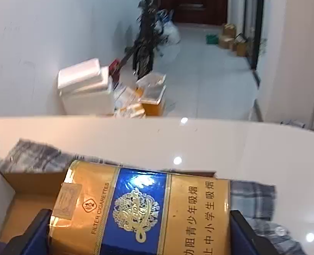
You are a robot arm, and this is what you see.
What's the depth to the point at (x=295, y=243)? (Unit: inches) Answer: approx. 7.4 inches
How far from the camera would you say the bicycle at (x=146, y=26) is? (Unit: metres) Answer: approx. 2.151 metres
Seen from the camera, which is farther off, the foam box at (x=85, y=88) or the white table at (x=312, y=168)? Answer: the foam box
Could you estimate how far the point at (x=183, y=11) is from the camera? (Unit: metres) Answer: approx. 3.595 metres
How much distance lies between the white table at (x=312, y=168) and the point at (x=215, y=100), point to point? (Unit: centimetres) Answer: approx. 162.0 centimetres
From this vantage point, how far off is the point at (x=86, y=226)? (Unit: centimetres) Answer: approx. 9.6 centimetres
